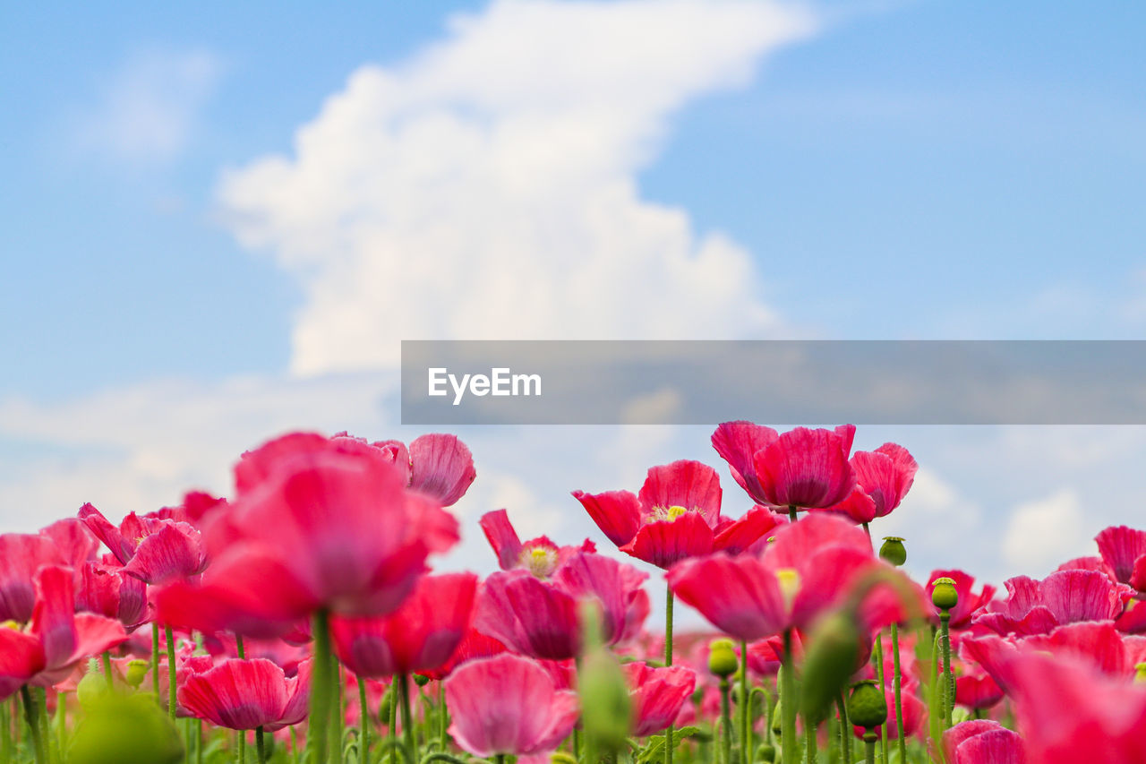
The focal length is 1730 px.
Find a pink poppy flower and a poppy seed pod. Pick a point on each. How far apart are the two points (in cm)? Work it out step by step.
Pink poppy flower: pixel (313, 542), depth ~ 53.6 cm
Poppy seed pod: pixel (829, 662), depth ~ 50.8 cm
Offset in the image plane ~ 15.9 cm
Depth offset = 53.6 - 50.8 = 2.8 cm
Total distance = sqrt(offset in the image plane**2 + depth offset**2) = sqrt(15.9**2 + 2.8**2) = 16.1 cm
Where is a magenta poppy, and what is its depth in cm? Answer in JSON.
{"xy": [674, 515], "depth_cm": 86.5}
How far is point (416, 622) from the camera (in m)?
0.626
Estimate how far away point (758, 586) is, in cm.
60.8
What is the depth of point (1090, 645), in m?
0.731
